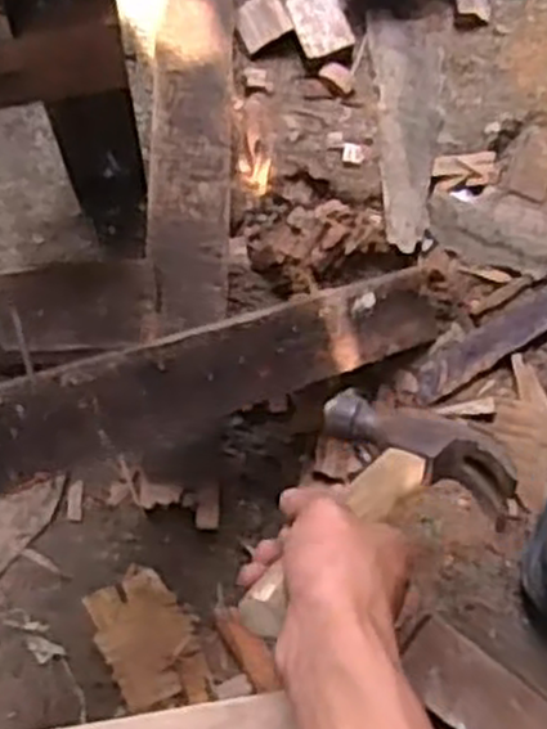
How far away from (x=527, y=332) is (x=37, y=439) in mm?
426

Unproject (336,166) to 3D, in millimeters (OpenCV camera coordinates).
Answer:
(49, -157, 829)

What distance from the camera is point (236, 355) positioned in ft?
2.14

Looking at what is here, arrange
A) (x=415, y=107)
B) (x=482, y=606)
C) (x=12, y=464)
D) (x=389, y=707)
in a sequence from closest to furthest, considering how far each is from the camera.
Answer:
(x=389, y=707) → (x=12, y=464) → (x=482, y=606) → (x=415, y=107)

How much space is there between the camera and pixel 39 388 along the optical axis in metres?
0.55

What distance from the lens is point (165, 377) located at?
61.4 centimetres

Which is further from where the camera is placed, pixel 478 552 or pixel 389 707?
pixel 478 552

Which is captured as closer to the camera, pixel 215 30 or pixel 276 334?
pixel 276 334

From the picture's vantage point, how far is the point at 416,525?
30.38 inches

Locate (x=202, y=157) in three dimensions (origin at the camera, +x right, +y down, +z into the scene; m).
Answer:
(-0.055, -0.157, 0.786)

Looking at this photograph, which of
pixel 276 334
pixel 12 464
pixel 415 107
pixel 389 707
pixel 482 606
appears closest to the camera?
pixel 389 707

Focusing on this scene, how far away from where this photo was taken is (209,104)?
2.620ft

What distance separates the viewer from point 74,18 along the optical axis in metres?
0.56

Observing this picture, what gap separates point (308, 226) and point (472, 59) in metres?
0.19

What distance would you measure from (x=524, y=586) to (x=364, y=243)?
0.961 ft

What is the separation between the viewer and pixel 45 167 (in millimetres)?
824

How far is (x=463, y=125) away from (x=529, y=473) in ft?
0.93

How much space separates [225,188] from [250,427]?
0.608 ft

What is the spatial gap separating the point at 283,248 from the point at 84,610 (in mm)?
321

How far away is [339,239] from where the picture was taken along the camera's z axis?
81.9 cm

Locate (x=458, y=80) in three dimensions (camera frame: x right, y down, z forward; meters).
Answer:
(0.148, -0.227, 0.851)

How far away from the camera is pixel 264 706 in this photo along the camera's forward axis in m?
0.49

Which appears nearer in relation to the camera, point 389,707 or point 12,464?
point 389,707
